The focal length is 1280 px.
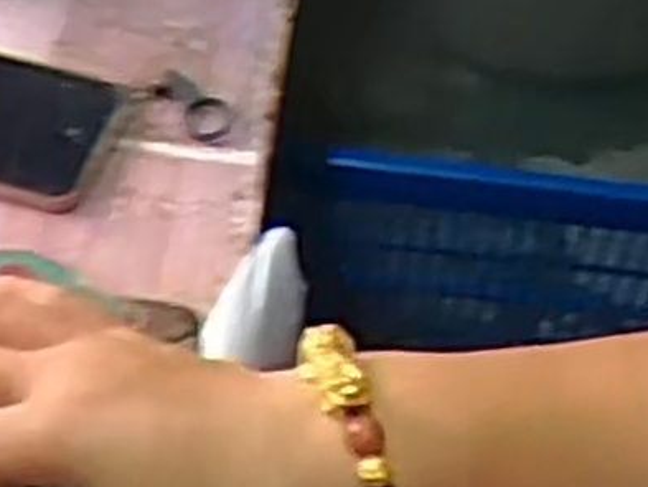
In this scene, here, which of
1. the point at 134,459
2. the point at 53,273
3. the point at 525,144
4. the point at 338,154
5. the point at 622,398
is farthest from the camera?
the point at 525,144

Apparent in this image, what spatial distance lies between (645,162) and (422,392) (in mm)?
1309

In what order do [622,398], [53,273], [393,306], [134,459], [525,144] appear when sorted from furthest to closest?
[525,144] > [393,306] > [53,273] > [622,398] > [134,459]

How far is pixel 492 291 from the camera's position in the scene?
1139 mm

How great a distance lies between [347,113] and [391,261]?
565 millimetres

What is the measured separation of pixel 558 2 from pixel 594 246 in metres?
0.691

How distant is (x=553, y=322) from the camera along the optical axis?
116.3 centimetres

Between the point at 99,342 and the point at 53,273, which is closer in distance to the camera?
the point at 99,342

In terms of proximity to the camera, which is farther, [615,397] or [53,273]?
[53,273]

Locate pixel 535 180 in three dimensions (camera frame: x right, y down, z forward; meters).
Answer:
(0.171, -0.051, 1.036)

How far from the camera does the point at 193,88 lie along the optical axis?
0.613m

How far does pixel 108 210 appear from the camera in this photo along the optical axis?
56.9cm

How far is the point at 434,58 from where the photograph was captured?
5.497 feet

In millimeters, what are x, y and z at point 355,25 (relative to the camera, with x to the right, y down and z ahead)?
(40, -276, 1615)

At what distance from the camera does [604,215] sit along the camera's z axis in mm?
1040

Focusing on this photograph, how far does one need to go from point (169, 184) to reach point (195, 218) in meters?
0.025

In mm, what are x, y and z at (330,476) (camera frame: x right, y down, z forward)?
(2, 68, 374)

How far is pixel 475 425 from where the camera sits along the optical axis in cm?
38.4

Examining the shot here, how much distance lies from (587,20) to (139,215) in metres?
1.260

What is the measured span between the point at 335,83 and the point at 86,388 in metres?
1.273

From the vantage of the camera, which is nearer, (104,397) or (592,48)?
(104,397)

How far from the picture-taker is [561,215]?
3.453ft

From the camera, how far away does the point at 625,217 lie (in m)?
1.043
